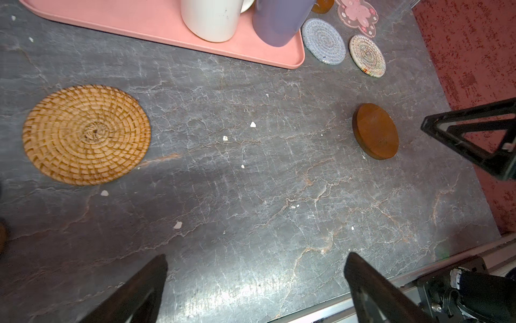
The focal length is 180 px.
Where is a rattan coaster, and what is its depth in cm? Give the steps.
Location: (86, 129)
Edges: (81, 86), (92, 184)
Size in pixels = sqrt((92 - 81)^2 + (184 - 86)^2) = 99 px
Physical size ≈ 10.6 cm
Distance = focal length * physical size / size in pixels = 180 * 10.6 / 99 = 19.3 cm
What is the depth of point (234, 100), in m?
0.27
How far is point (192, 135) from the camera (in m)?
0.24
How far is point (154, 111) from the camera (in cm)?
22.8
